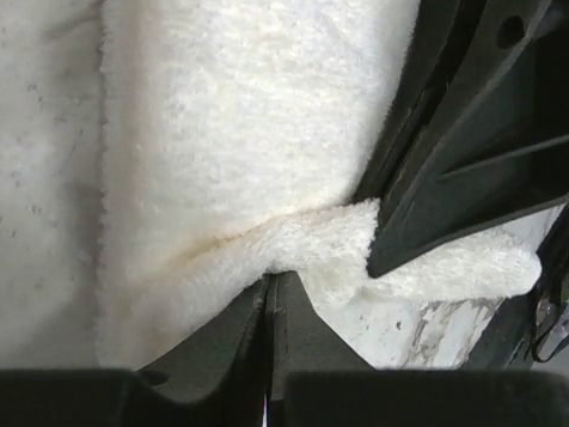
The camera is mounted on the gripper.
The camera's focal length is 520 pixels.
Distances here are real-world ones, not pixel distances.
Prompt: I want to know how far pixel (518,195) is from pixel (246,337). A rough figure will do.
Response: 12 cm

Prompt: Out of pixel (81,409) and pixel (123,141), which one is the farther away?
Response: pixel (123,141)

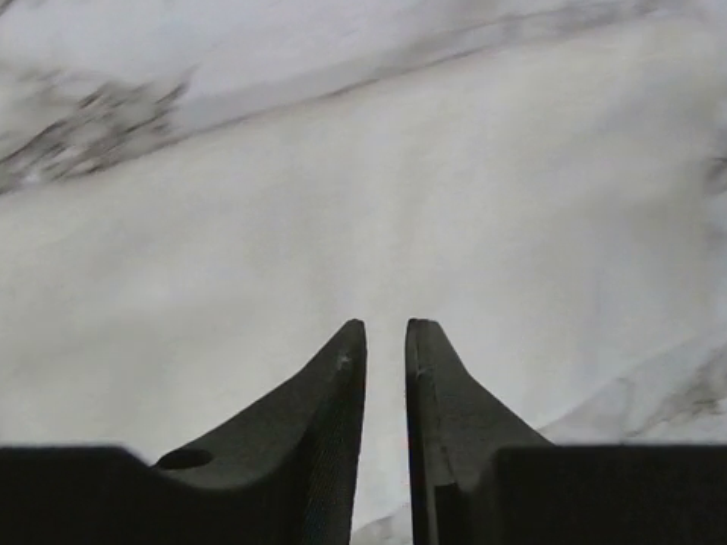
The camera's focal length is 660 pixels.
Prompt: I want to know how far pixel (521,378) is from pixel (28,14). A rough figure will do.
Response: 24 cm

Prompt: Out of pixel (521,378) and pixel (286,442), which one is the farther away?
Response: pixel (521,378)

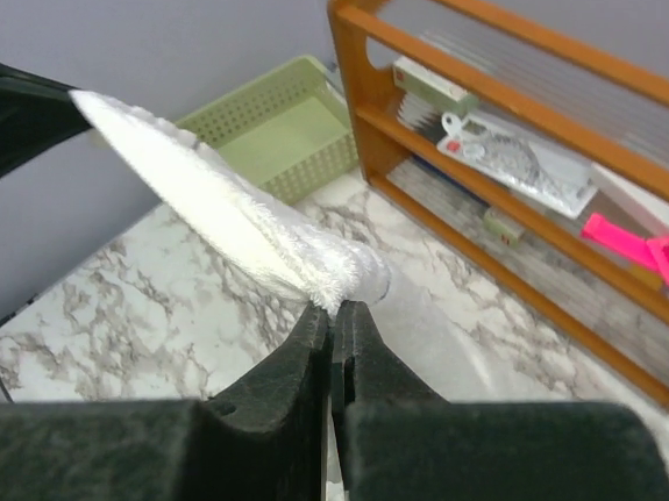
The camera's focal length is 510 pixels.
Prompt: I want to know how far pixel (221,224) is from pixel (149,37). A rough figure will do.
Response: 66 cm

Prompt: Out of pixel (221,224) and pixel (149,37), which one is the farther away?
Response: pixel (149,37)

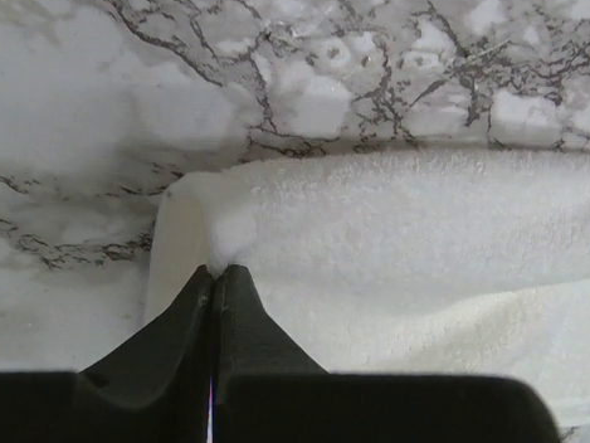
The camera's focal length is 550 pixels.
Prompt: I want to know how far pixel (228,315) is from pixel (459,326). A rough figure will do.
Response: 16 cm

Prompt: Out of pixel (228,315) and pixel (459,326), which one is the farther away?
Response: pixel (459,326)

